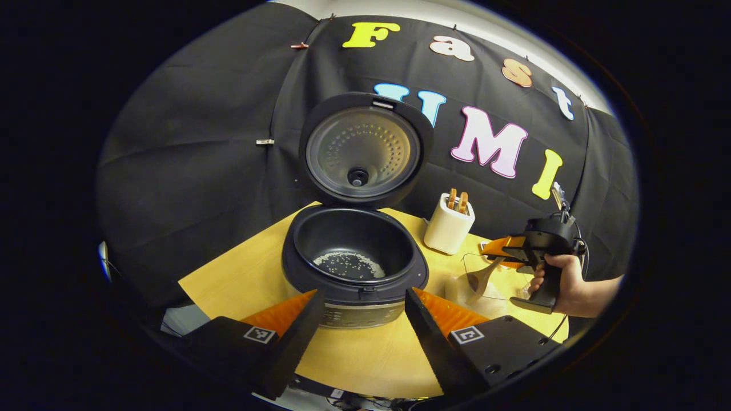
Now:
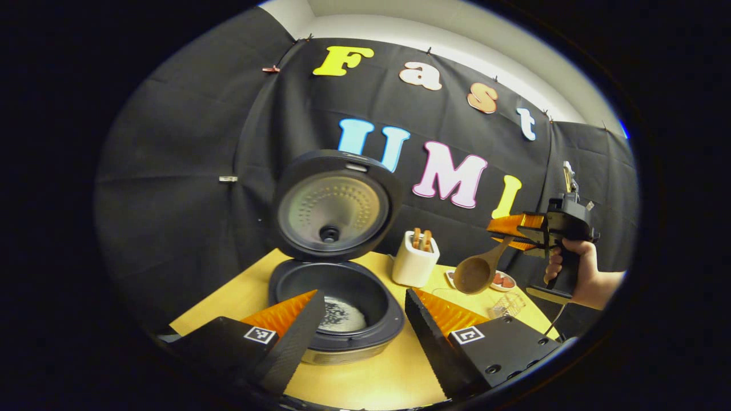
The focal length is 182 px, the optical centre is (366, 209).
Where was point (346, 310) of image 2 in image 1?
[365, 261]
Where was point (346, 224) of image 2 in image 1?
[376, 167]
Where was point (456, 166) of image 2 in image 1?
[495, 133]
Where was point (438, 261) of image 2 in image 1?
[473, 229]
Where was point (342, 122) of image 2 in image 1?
[377, 86]
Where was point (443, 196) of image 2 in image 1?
[482, 162]
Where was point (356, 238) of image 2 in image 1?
[386, 183]
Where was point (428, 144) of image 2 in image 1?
[466, 109]
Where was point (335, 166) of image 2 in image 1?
[360, 102]
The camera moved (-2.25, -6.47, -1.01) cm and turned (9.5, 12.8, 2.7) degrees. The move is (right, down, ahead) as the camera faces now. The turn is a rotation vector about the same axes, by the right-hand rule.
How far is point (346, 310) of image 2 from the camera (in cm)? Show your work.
Match in image 1: (365, 261)
Lens distortion: too large to triangulate
Depth ~ 34.4 cm
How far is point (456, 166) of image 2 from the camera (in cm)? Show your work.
Match in image 1: (495, 133)
Lens distortion: too large to triangulate
Depth ~ 78.2 cm
